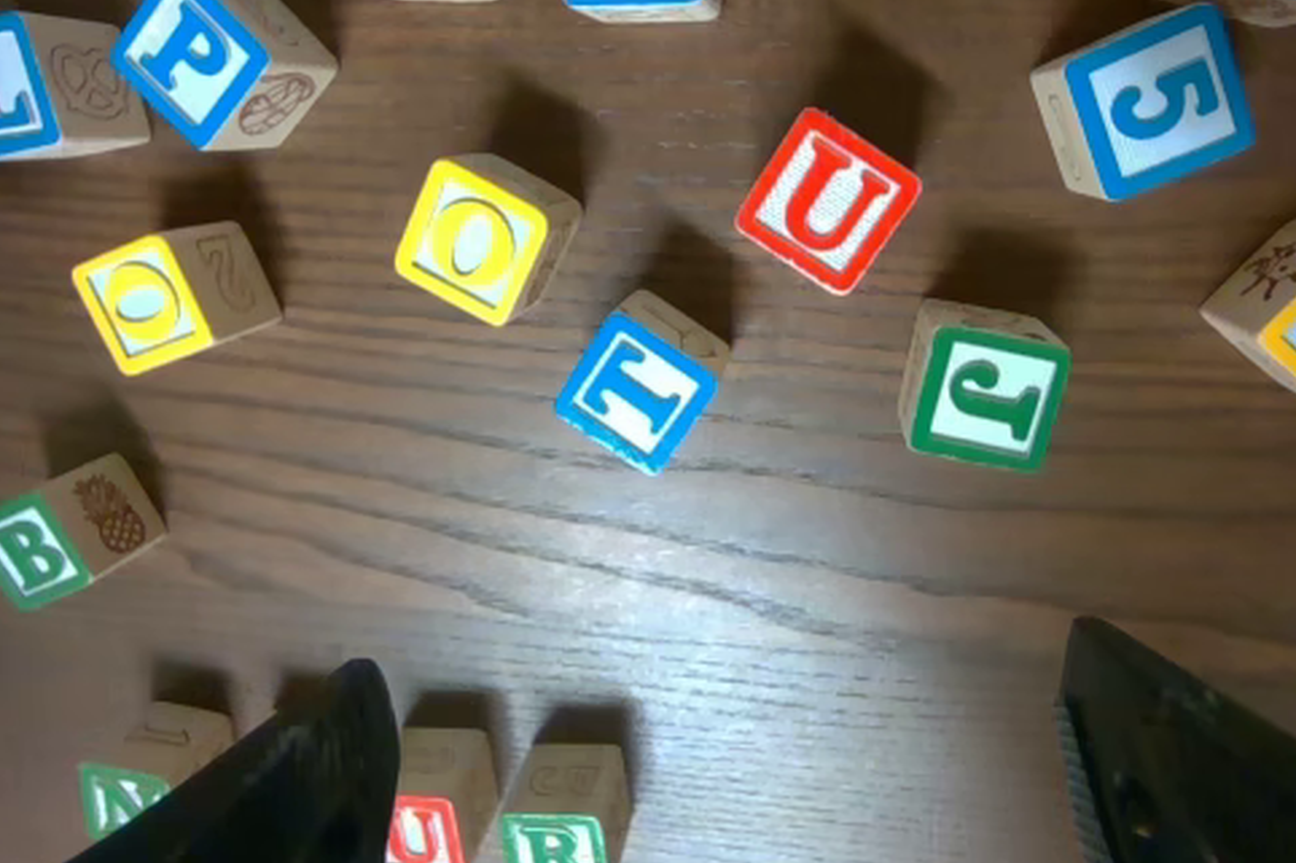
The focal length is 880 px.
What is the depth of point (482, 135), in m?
0.222
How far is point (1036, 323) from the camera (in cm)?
20.5
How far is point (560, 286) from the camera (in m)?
0.230
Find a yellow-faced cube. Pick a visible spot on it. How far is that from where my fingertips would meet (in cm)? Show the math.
Where the fingertips would meet: pixel (696, 708), depth ≈ 9.5 cm
Yellow-faced cube: pixel (178, 297), depth ≈ 21.3 cm
Ahead = object depth - fingertip depth = 21.3 - 9.5 = 11.8 cm
Right of the fingertips ≈ -12.7 cm
Down from the fingertips ≈ -5.7 cm
Total distance = sqrt(ahead^2 + right^2 + down^2) = sqrt(11.8^2 + (-12.7)^2 + (-5.7)^2) = 18.2 cm
